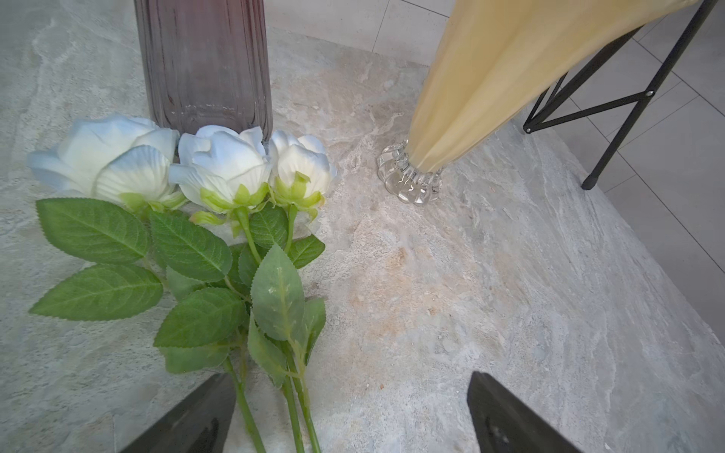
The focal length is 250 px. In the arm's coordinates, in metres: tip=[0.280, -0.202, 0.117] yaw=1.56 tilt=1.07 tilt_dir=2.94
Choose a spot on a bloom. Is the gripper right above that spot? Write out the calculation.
Bloom: pixel (111, 159)
Where the gripper would land: (305, 393)
Error right in the image ≈ -0.141 m
Error up in the image ≈ 0.114 m
Image right, in the arm's axes = (cos(yaw), sin(yaw)) = (cos(1.56), sin(1.56)) = (0.011, 1.000)
Image up, in the arm's axes = (-sin(yaw), cos(yaw)) = (-1.000, 0.011)
Move = error right × image right + error up × image up = -0.141 × (0.011, 1.000) + 0.114 × (-1.000, 0.011) = (-0.116, -0.140) m
New position = tip + move = (0.280, -0.202) + (-0.116, -0.140) = (0.164, -0.342) m
Length of the move = √((-0.116)² + (-0.140)²) = 0.182 m
Lined up (within 0.02 m)? 0.182 ≥ 0.02, so no
